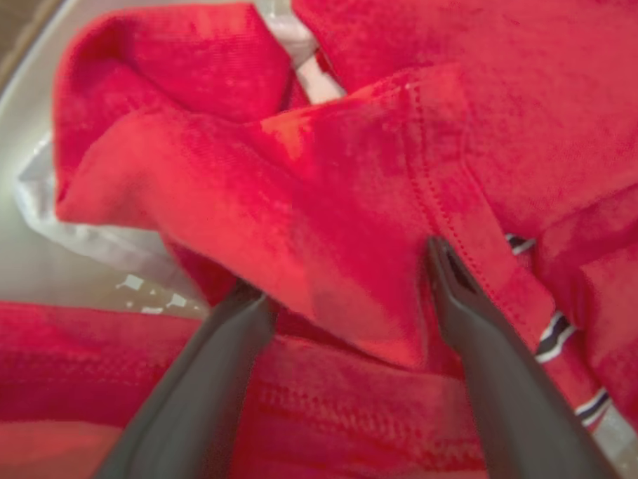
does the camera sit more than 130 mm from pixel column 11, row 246 no
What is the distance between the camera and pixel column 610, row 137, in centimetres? 8.4 cm
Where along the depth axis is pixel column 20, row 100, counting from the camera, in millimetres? 73 mm
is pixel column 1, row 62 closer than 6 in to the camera yes
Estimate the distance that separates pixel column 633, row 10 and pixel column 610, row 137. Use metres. 0.032 m
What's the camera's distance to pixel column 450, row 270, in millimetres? 90 mm
